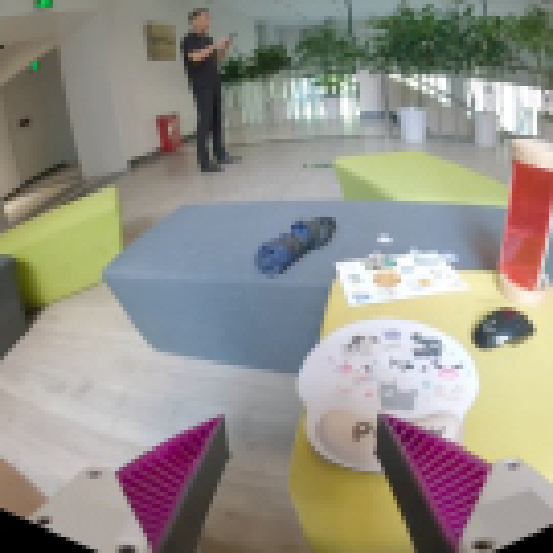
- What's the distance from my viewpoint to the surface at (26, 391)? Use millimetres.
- 1061 mm
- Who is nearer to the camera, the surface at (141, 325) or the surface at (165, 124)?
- The surface at (141, 325)
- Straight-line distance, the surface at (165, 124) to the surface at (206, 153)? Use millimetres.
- 2143 mm
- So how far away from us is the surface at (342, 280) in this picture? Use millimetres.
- 631 mm
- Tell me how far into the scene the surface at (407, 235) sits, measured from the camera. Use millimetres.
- 848 mm
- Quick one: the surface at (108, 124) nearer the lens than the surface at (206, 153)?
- No
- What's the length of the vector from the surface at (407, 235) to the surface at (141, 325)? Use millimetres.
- 838 mm
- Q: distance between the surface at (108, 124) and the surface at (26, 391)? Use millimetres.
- 4283 mm
